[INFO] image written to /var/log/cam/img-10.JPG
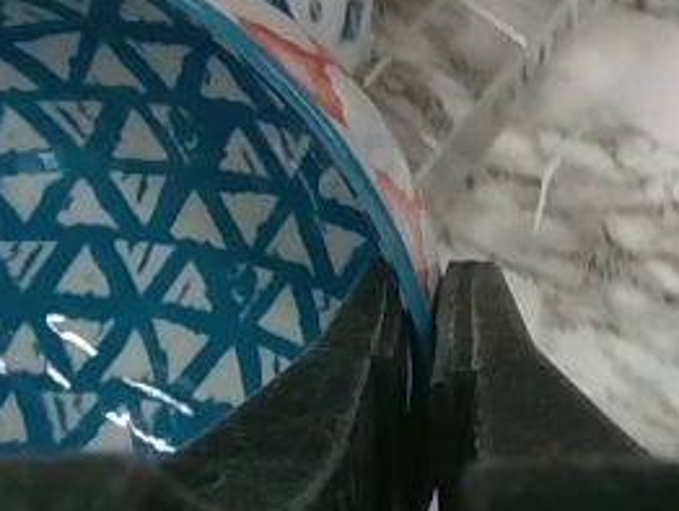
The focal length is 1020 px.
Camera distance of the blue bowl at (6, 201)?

18.4 centimetres.

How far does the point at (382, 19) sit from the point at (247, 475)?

26.8 centimetres.

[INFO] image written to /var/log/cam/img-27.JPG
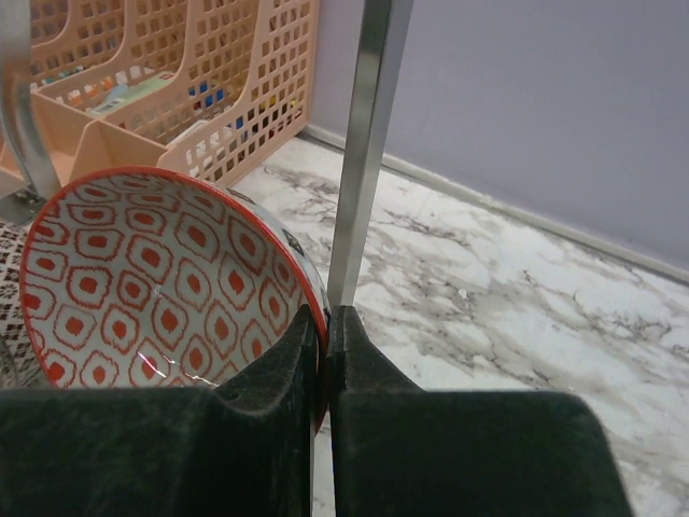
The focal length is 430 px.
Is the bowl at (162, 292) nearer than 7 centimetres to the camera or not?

No.

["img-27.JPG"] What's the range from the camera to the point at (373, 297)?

39.2 centimetres.

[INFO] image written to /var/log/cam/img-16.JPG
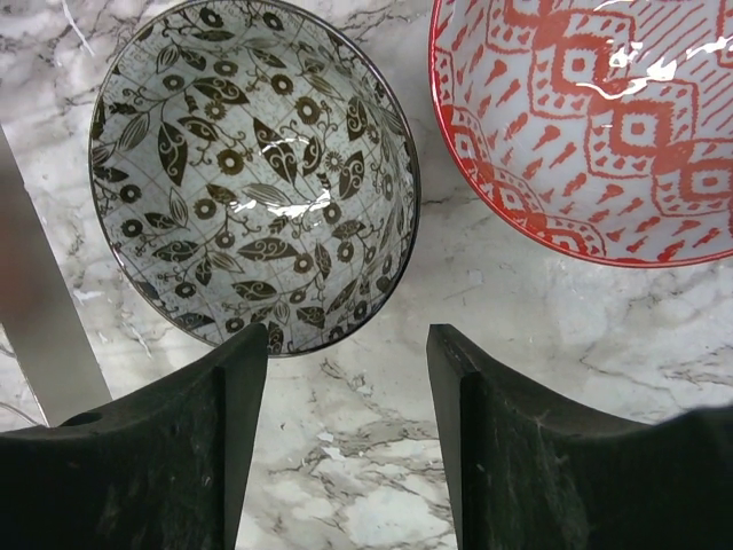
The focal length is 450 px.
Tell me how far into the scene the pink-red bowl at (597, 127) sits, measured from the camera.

15.7 centimetres.

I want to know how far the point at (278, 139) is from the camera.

18.7 centimetres.

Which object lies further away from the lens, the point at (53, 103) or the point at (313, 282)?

The point at (53, 103).

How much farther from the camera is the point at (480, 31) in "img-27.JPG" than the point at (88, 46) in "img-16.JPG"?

23.1 centimetres.

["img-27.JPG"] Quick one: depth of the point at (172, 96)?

45.1 centimetres.

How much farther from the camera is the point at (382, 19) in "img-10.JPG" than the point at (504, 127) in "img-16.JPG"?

17.3 centimetres.

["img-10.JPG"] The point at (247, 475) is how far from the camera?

7.8 centimetres.

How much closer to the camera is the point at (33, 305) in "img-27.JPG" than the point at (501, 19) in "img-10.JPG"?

17.0 centimetres.

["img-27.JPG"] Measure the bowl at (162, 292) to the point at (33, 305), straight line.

4.4 centimetres.

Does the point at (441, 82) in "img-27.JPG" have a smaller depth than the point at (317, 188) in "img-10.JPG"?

No.

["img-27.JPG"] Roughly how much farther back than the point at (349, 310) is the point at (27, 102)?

14.3 centimetres.

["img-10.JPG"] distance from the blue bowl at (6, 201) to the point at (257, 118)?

4.8 centimetres.

